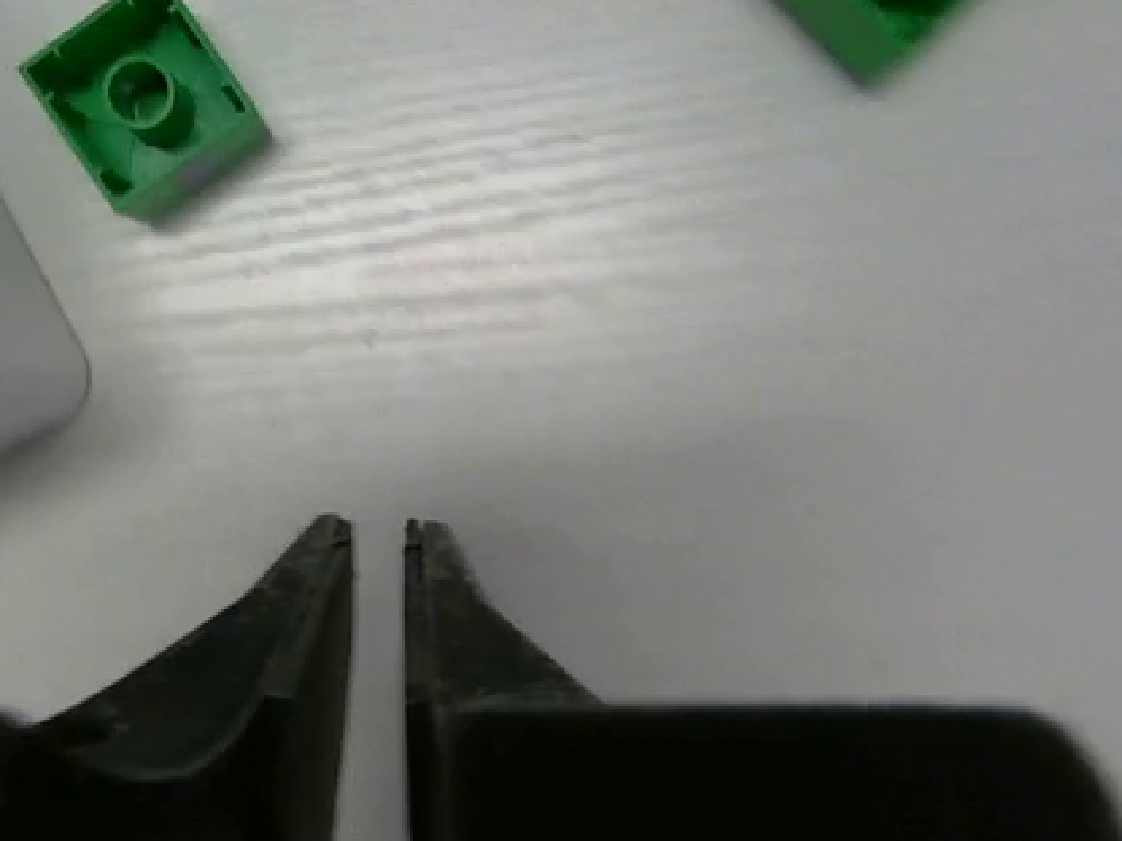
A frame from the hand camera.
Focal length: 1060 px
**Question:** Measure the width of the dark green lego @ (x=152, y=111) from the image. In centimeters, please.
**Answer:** I'd say 3 cm.

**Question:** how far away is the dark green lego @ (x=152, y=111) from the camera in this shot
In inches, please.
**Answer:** I'd estimate 8 in.

